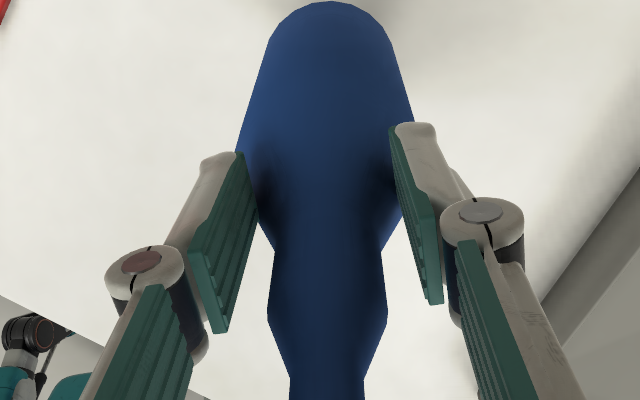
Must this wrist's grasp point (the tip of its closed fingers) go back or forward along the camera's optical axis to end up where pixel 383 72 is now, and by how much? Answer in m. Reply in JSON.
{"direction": "forward", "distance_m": 0.052}

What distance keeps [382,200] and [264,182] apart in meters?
0.037

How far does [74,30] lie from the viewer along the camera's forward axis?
0.360 metres

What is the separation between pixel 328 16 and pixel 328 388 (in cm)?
19.2

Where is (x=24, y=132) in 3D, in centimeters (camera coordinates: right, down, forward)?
(-18.9, -4.3, 38.9)

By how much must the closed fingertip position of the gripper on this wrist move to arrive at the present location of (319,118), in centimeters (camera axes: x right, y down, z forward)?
(0.0, -2.6, 1.7)

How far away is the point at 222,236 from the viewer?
5.99 inches

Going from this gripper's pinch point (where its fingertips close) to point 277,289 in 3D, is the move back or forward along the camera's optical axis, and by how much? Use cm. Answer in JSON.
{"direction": "back", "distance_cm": 2.7}

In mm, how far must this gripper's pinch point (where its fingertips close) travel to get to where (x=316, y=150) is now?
17

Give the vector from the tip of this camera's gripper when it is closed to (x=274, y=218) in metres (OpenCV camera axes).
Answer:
(-0.014, 0.005, 0.005)

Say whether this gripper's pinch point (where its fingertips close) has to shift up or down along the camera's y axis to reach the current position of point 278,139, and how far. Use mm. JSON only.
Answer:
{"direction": "up", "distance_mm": 19}

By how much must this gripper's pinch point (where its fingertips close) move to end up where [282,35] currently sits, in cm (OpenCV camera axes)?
(-1.7, -7.4, 9.8)

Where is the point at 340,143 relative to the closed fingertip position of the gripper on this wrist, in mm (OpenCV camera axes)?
(6, -17, 10)

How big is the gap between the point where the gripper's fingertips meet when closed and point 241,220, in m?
0.023

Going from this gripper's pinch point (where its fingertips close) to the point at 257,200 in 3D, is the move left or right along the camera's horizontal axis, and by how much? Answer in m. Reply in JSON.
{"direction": "left", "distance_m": 0.020}

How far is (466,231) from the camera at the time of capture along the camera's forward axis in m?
0.120

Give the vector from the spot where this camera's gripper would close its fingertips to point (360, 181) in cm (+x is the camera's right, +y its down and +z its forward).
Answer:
(1.1, -0.6, 0.4)

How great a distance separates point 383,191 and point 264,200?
36 millimetres

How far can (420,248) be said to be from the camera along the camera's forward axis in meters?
0.134

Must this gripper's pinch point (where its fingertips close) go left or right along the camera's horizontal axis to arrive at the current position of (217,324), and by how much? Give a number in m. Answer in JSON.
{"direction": "left", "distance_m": 0.024}
